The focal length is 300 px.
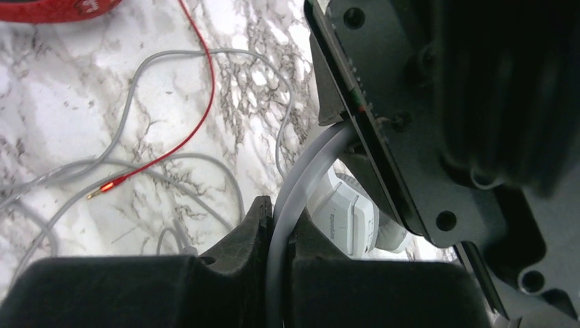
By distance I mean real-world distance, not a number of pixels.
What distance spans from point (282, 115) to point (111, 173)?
0.216m

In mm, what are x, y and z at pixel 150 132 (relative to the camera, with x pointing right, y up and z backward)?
(-152, 36, -320)

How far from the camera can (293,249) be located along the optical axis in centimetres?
8.4

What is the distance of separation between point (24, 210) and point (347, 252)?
1.096 feet

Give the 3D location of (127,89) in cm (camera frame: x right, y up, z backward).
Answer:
(-17.3, 8.1, -31.1)

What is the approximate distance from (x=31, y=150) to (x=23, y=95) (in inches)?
2.00

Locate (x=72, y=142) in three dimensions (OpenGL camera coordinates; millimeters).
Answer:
(-212, 23, -283)

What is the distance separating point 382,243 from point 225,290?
0.379 metres

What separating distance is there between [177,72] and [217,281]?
0.341 metres

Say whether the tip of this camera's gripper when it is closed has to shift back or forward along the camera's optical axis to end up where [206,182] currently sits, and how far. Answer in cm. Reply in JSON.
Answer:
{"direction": "forward", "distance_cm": 19.8}

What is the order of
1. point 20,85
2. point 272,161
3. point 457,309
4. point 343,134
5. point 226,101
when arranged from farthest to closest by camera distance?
point 272,161, point 226,101, point 20,85, point 343,134, point 457,309

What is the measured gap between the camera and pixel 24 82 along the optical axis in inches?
10.53

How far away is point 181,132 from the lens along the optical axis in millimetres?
337

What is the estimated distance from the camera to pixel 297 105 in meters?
0.421

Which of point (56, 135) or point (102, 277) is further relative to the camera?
point (56, 135)

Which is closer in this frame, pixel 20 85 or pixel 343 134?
pixel 343 134

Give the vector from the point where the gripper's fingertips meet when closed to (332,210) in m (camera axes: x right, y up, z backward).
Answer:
(0.053, -0.033, -0.200)

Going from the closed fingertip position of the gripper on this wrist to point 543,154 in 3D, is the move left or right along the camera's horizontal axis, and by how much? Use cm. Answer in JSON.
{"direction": "right", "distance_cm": 4.8}

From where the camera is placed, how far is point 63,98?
282mm

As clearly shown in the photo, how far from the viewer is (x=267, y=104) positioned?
0.396 meters

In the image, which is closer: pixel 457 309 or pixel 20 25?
pixel 457 309

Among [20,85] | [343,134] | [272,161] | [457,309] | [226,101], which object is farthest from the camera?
[272,161]

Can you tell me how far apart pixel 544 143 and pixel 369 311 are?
0.043m

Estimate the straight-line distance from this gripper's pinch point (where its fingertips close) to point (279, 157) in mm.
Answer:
253

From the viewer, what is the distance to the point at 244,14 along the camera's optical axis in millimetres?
386

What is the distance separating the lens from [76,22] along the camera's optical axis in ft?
0.952

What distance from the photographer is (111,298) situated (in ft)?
0.102
